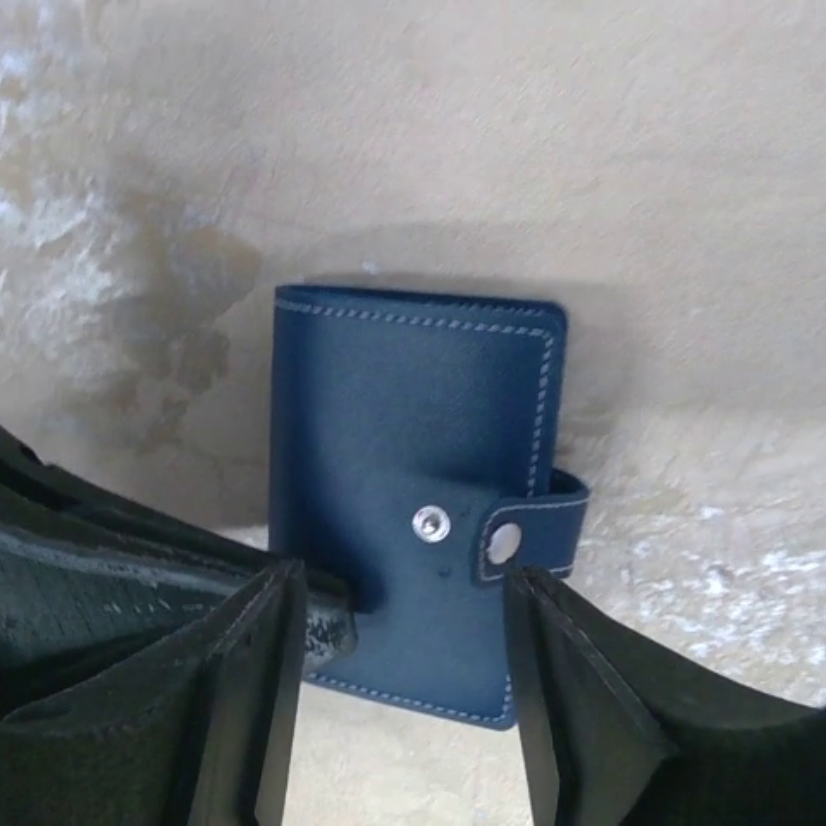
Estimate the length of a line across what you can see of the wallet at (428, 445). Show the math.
Actual size ≈ 10.9 cm
Endpoints: (416, 709), (436, 295)
Size in pixels = sqrt((436 - 416)^2 + (709 - 295)^2) = 414 px
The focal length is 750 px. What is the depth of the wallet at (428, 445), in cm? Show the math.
Distance = focal length * actual size / size in pixels = 750 * 10.9 / 414 = 19.7 cm
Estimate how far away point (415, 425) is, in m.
0.18
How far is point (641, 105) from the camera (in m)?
0.18
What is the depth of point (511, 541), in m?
0.17
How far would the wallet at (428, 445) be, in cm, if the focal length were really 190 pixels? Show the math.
Distance = focal length * actual size / size in pixels = 190 * 10.9 / 414 = 5.0 cm
